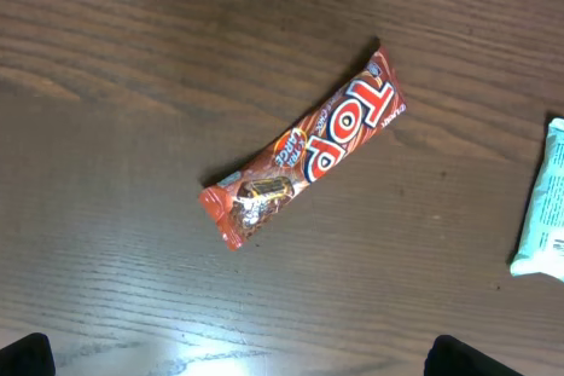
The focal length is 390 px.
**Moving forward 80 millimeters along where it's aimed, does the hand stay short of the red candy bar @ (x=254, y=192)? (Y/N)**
Y

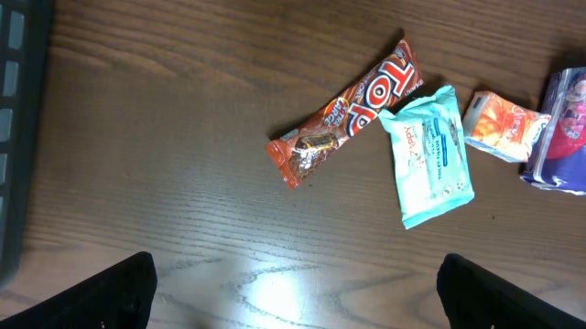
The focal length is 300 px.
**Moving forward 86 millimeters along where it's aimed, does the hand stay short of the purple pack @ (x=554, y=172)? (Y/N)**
Y

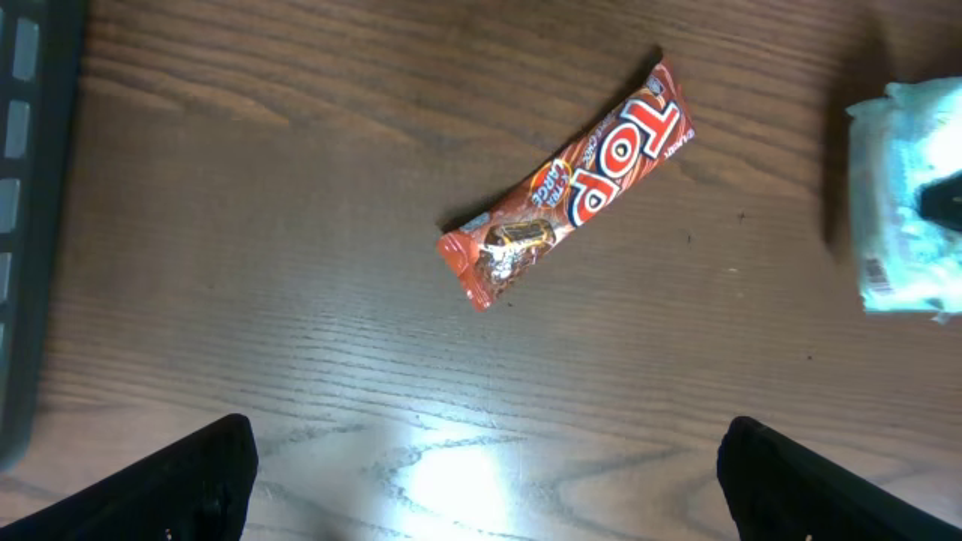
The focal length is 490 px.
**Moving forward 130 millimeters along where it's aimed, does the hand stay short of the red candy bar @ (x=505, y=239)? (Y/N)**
Y

